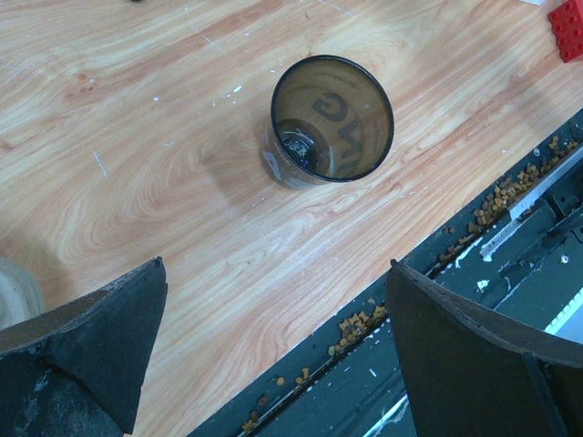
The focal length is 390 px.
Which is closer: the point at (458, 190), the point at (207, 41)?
The point at (207, 41).
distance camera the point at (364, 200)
0.369 meters.
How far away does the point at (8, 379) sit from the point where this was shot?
0.059 meters.
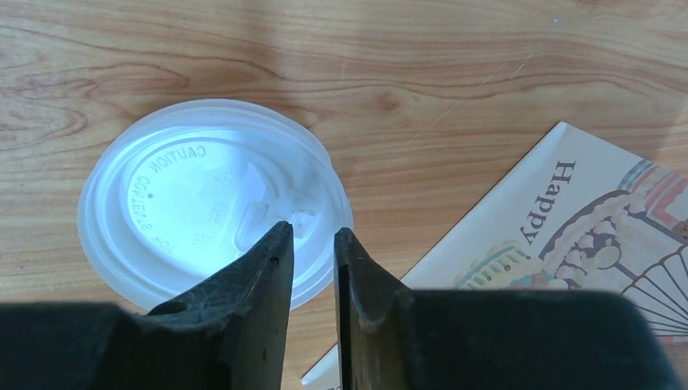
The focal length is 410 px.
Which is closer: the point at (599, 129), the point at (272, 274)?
The point at (272, 274).
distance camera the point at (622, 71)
0.206 meters.
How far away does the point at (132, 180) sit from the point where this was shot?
0.141 meters.
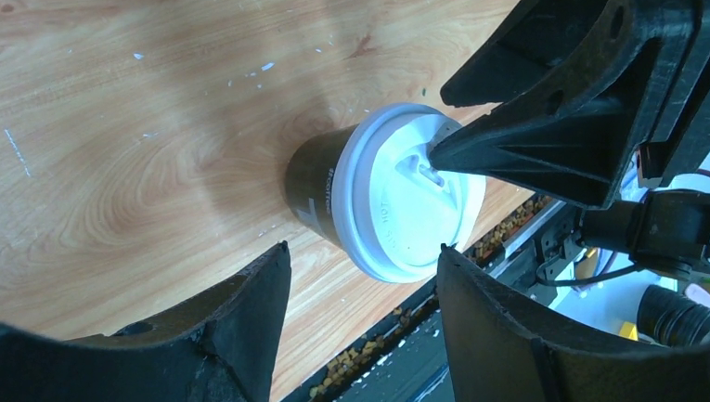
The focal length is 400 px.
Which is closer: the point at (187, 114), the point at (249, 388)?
The point at (249, 388).
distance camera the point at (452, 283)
0.122 meters.
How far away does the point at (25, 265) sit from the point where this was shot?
0.193 meters.
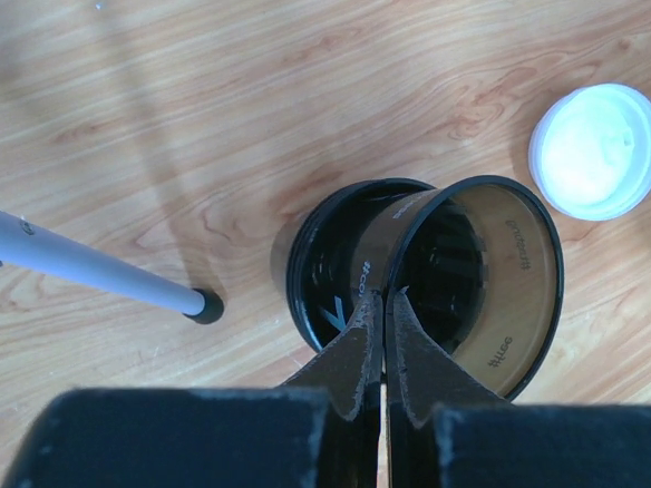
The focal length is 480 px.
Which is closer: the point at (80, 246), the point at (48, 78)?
The point at (80, 246).
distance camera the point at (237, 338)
0.311 meters.
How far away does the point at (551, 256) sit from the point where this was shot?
0.178 meters.
